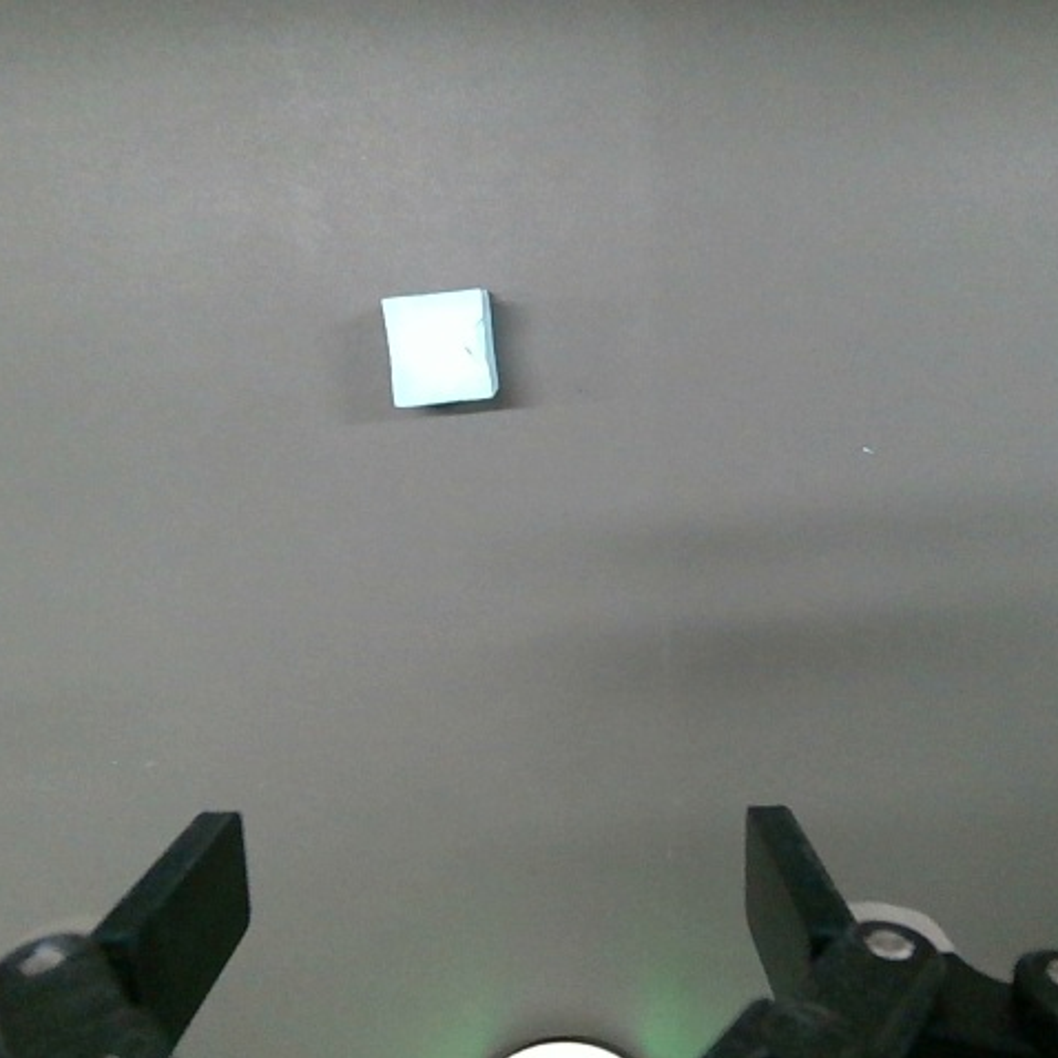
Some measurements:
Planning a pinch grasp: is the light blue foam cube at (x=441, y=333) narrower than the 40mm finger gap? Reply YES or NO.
NO

